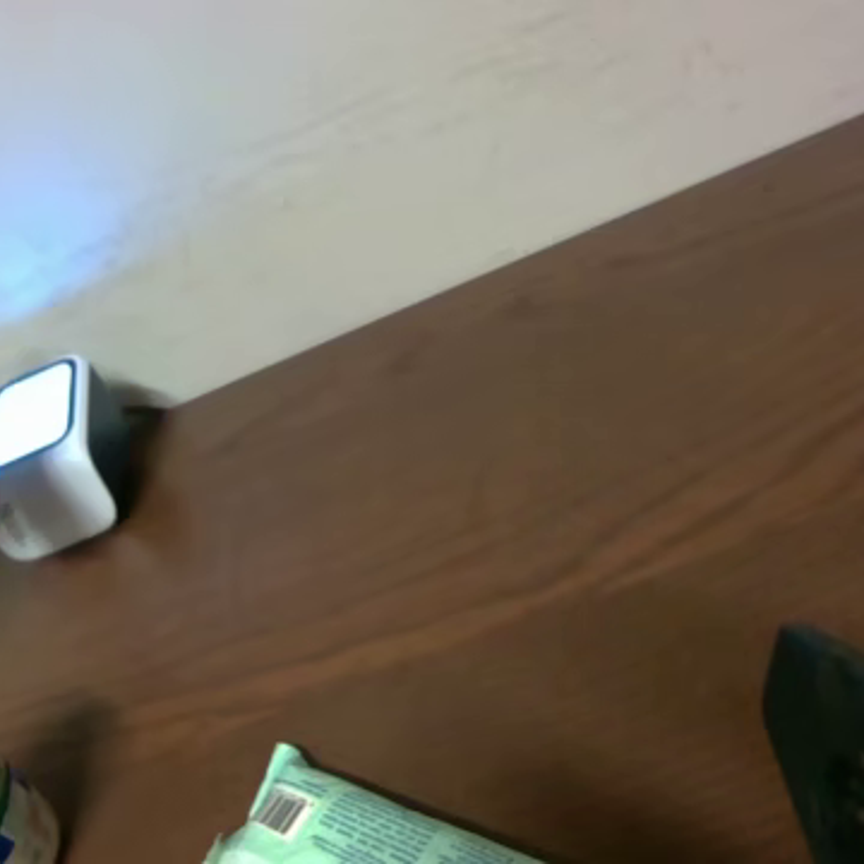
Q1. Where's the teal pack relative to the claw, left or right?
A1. Left

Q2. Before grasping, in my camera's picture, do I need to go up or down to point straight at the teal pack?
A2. Down

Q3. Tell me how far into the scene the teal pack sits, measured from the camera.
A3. 25 cm

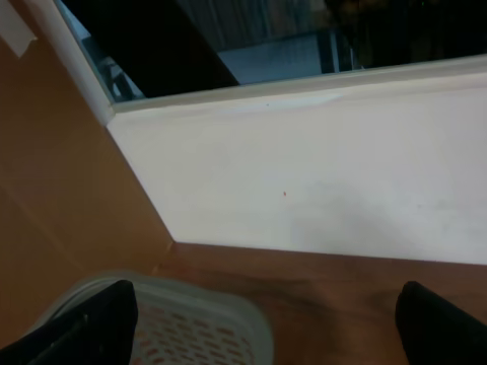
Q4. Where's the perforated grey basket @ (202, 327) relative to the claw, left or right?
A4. Left

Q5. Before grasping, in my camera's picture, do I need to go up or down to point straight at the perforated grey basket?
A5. Down

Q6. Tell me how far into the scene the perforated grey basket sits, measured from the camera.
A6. 39 cm

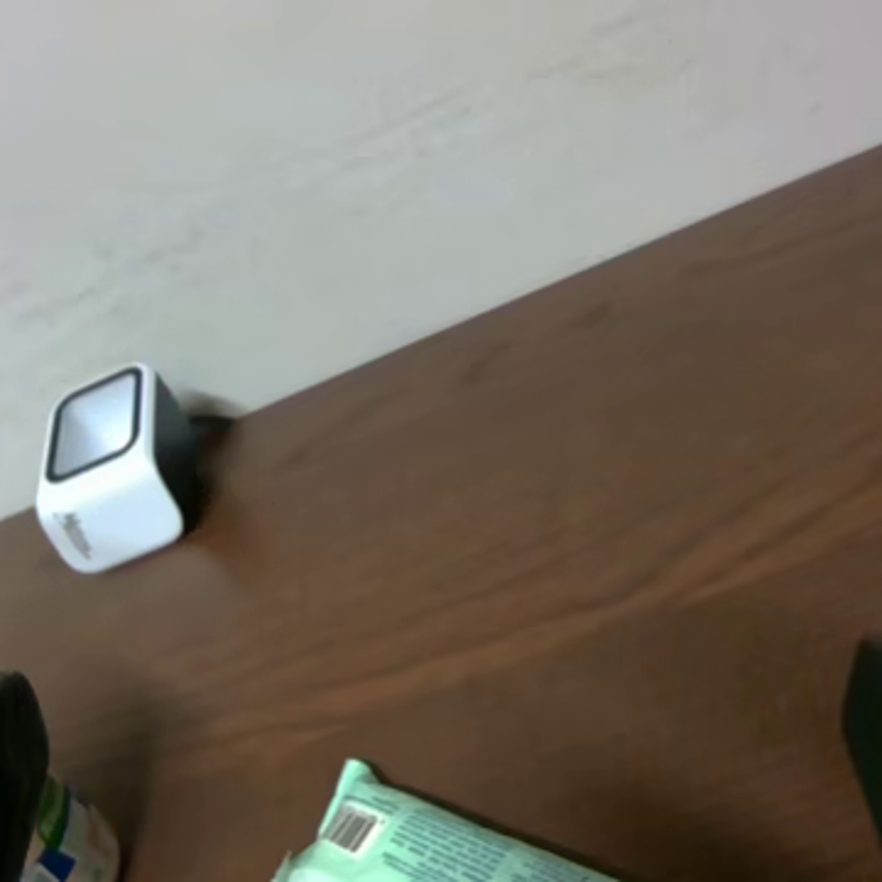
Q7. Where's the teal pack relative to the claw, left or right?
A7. Left

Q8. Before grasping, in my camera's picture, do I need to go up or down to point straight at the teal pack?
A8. Down

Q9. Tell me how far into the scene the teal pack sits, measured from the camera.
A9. 25 cm

